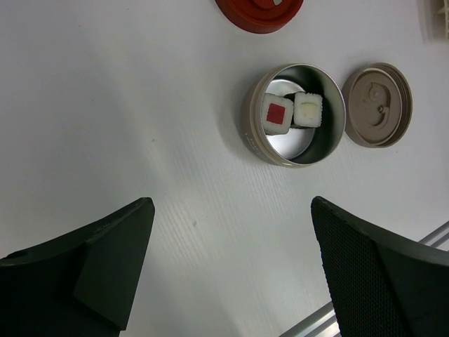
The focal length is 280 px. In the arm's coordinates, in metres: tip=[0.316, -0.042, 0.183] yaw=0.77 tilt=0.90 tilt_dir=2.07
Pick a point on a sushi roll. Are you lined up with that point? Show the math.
Sushi roll: at (278, 108)
Going straight down, the gripper lands at: (184, 183)
Gap right in the picture ≈ 0.101 m
Gap up in the picture ≈ 0.084 m
Picture right, in the arm's axes = (cos(yaw), sin(yaw)) = (cos(0.77), sin(0.77)) = (0.718, 0.696)
Picture up, in the arm's axes = (-sin(yaw), cos(yaw)) = (-0.696, 0.718)
Move = gap right × picture right + gap up × picture up = 0.101 × (0.718, 0.696) + 0.084 × (-0.696, 0.718) = (0.014, 0.131) m
Goal = tip + move = (0.316, -0.042) + (0.014, 0.131) = (0.330, 0.089) m
Distance to move = √(0.014² + 0.131²) = 0.132 m
Lined up (within 0.02 m)? 0.132 ≥ 0.02, so no
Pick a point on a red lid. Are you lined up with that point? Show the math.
Red lid: at (261, 17)
Going straight down, the gripper lands at: (184, 183)
Gap right in the picture ≈ 0.087 m
Gap up in the picture ≈ 0.190 m
Picture right, in the arm's axes = (cos(yaw), sin(yaw)) = (cos(0.77), sin(0.77)) = (0.718, 0.696)
Picture up, in the arm's axes = (-sin(yaw), cos(yaw)) = (-0.696, 0.718)
Move = gap right × picture right + gap up × picture up = 0.087 × (0.718, 0.696) + 0.190 × (-0.696, 0.718) = (-0.070, 0.197) m
Goal = tip + move = (0.316, -0.042) + (-0.070, 0.197) = (0.246, 0.155) m
Distance to move = √((-0.070)² + 0.197²) = 0.209 m
Lined up (within 0.02 m)? 0.209 ≥ 0.02, so no
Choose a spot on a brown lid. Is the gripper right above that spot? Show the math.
Brown lid: at (376, 91)
Going straight down, the gripper lands at: (184, 183)
Gap right in the picture ≈ 0.272 m
Gap up in the picture ≈ 0.124 m
Picture right, in the arm's axes = (cos(yaw), sin(yaw)) = (cos(0.77), sin(0.77)) = (0.718, 0.696)
Picture up, in the arm's axes = (-sin(yaw), cos(yaw)) = (-0.696, 0.718)
Move = gap right × picture right + gap up × picture up = 0.272 × (0.718, 0.696) + 0.124 × (-0.696, 0.718) = (0.109, 0.278) m
Goal = tip + move = (0.316, -0.042) + (0.109, 0.278) = (0.425, 0.236) m
Distance to move = √(0.109² + 0.278²) = 0.299 m
Lined up (within 0.02 m)? 0.299 ≥ 0.02, so no
